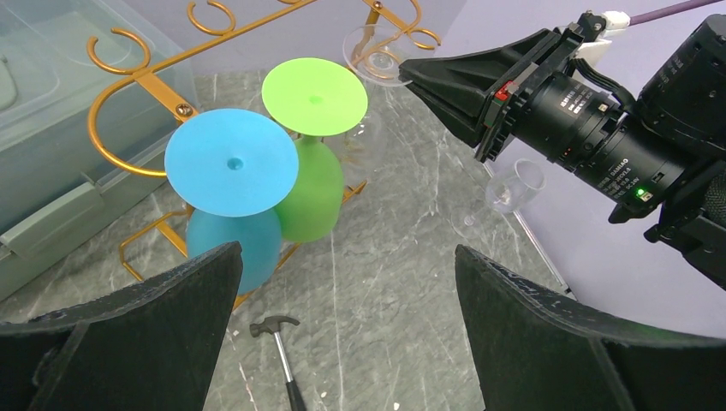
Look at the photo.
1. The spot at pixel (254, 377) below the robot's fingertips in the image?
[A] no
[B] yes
[B] yes
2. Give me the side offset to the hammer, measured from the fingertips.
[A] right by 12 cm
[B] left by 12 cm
[B] left by 12 cm
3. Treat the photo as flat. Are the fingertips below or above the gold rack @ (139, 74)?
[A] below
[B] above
[A] below
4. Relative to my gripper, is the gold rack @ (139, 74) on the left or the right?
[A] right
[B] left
[B] left
